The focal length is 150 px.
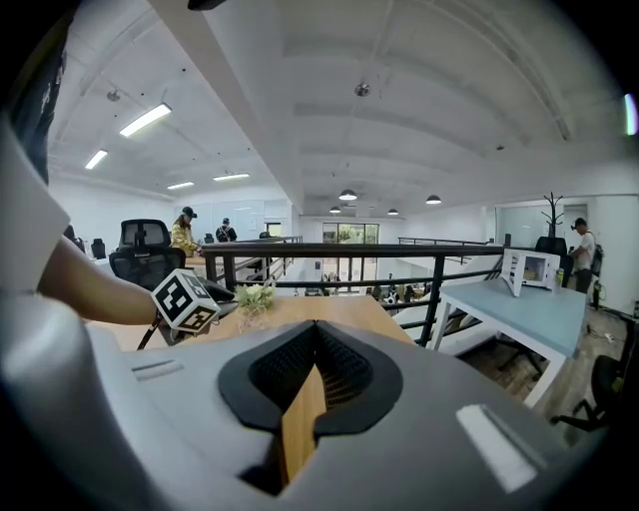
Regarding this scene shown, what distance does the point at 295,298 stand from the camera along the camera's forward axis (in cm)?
72.2

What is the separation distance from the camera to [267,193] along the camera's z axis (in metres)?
5.175

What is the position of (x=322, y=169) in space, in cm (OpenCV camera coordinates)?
(15.6, -296.6, 514.7)

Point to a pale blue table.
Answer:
[518, 305]

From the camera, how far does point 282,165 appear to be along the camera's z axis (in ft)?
8.256

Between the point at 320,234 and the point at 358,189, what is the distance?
2757 millimetres

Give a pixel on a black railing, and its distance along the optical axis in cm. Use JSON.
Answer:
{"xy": [349, 252], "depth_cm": 84.4}

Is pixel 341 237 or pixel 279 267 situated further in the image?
pixel 341 237

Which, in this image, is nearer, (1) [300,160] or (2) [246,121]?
(2) [246,121]

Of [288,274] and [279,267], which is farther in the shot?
[288,274]

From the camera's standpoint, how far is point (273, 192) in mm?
5204

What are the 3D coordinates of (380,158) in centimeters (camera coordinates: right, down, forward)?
(201.1, -296.8, 423.7)

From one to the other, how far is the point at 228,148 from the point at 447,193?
25.529ft

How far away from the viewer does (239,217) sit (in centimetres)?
510.0

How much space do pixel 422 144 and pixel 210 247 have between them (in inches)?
203.71

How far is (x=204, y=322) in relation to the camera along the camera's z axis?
207 millimetres

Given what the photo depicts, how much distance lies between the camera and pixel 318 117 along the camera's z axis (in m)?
2.707

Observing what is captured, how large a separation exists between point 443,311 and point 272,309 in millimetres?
999

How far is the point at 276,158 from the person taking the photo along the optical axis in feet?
6.683
